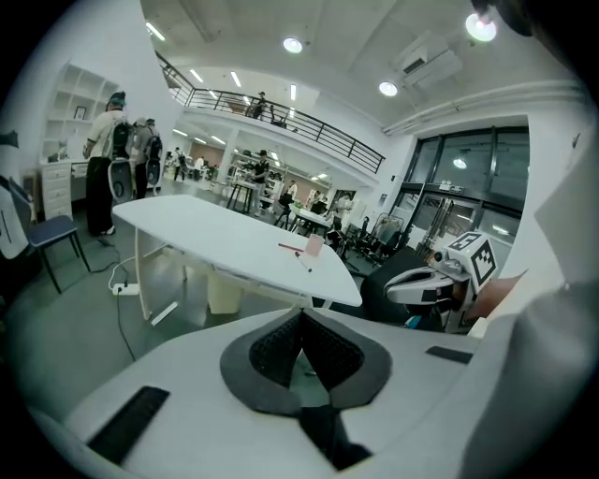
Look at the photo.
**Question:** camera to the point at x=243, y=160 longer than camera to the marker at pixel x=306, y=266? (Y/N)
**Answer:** Y

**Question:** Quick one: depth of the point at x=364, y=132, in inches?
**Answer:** 174.2

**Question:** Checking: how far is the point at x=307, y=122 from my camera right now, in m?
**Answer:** 4.127

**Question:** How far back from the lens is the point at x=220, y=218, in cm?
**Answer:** 74.2

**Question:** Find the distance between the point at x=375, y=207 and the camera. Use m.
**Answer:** 4.551

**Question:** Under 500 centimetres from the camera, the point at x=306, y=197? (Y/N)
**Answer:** N

